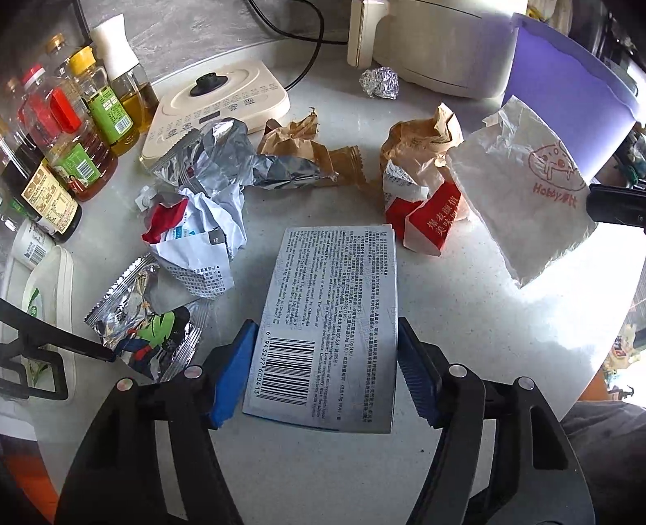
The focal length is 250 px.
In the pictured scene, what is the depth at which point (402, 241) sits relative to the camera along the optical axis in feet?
0.546

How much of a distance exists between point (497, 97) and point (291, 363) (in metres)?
0.451

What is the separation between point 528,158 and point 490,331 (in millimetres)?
108

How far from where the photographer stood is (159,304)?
11.9cm

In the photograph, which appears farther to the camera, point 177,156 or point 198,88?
point 198,88

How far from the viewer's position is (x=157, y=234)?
11.2 centimetres

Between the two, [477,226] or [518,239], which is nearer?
[518,239]

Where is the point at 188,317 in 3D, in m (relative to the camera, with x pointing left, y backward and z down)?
(0.076, -0.127, 0.031)

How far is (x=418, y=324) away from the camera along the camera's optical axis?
0.141 m

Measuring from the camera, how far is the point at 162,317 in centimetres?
11.0

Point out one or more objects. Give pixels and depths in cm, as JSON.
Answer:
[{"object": "counter", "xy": [461, 310], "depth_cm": 14.2}, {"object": "red carton", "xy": [431, 222], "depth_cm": 15.6}, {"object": "snack packet", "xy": [143, 328], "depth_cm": 10.2}, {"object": "cream induction plate", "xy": [217, 103], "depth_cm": 22.6}, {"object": "grey printed medicine box", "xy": [331, 324], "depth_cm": 10.9}, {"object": "foil ball", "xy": [380, 82], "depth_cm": 22.8}]

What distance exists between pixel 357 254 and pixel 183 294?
0.108 metres

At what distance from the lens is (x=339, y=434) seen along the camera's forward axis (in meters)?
0.115

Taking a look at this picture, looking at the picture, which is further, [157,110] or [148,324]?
[157,110]

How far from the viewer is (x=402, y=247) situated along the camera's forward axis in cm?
16.4

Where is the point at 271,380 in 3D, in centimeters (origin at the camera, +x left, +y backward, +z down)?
(2.2, -9.6, 5.0)

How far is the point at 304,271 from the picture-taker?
0.127m

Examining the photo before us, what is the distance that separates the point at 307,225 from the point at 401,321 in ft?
0.325
